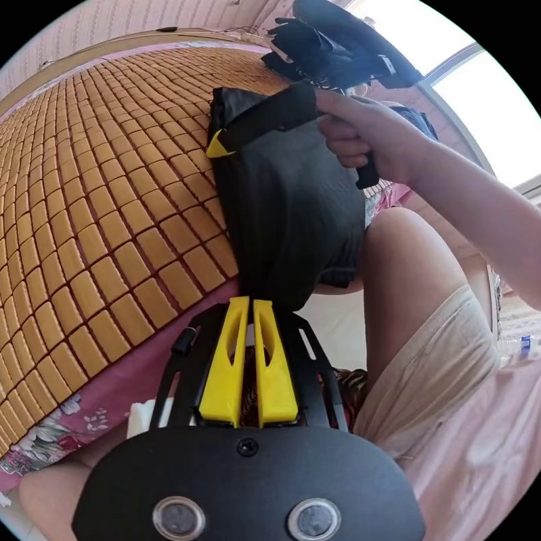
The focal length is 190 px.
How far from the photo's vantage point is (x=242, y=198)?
0.595 ft

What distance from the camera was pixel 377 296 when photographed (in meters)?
0.286

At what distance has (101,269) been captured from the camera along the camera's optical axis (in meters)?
0.122

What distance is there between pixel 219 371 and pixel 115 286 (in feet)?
0.409

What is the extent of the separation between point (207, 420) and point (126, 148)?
0.278m

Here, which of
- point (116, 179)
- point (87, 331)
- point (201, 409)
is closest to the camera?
point (201, 409)

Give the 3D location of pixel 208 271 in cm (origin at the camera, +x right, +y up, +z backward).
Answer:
(-5.4, 0.0, -16.2)

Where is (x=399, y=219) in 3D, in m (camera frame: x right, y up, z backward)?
(0.249, 0.106, -0.319)

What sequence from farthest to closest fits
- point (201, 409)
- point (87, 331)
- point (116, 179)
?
point (116, 179), point (87, 331), point (201, 409)

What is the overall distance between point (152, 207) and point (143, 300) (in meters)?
0.091

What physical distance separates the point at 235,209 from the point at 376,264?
25.8 centimetres

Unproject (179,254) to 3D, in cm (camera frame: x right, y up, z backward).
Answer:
(-7.9, 1.6, -15.6)

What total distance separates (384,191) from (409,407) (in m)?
0.417

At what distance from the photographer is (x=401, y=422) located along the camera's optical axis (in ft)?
0.447

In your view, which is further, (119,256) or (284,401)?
(119,256)

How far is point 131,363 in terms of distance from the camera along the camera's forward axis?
11.5 cm

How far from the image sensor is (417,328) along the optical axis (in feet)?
0.638

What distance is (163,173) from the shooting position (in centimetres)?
17.4

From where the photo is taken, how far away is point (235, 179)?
184 mm

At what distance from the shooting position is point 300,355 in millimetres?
78

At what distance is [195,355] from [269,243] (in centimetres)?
13.1

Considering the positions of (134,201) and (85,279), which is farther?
(134,201)

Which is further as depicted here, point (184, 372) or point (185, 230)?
point (185, 230)
